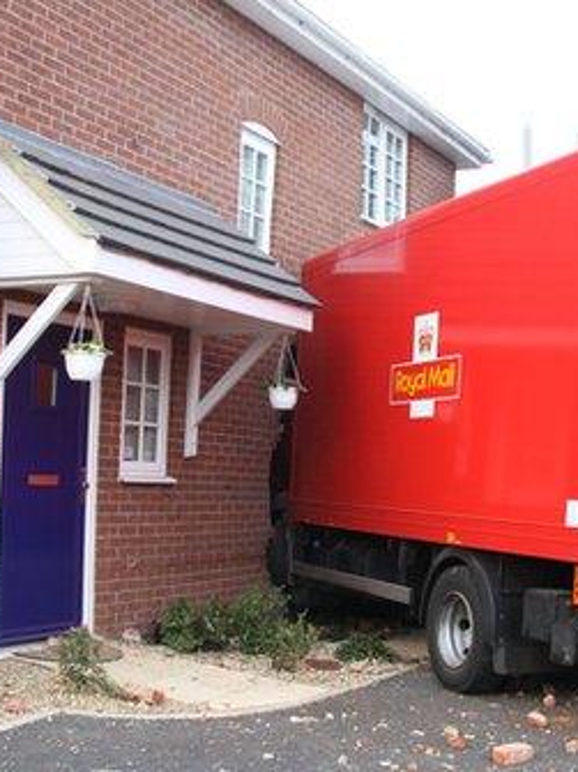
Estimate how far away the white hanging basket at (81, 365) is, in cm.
793.8
